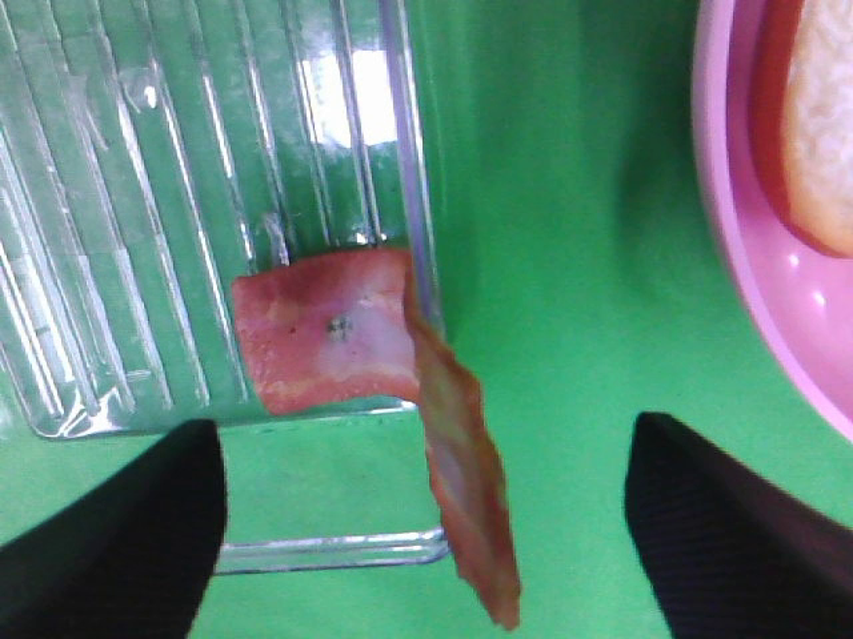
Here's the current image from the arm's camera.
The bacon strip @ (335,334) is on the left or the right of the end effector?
left
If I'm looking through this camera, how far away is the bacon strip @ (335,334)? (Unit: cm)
17.3 cm
